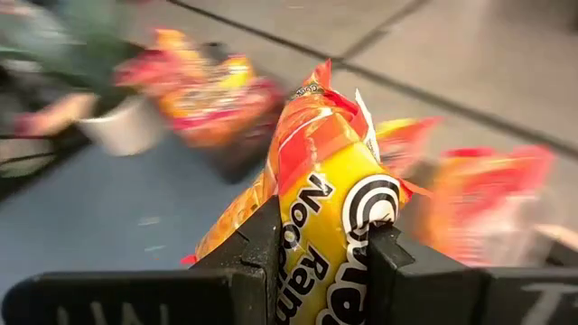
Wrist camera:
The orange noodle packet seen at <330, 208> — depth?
The depth is 81 millimeters.
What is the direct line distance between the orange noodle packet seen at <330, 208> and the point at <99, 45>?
I'd say 402 millimeters.
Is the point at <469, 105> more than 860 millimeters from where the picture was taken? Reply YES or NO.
YES
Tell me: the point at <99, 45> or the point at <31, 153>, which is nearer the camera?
The point at <99, 45>, by the look of it.
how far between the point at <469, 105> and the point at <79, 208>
About 1631 millimeters, straight-line.
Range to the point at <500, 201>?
265 millimeters.
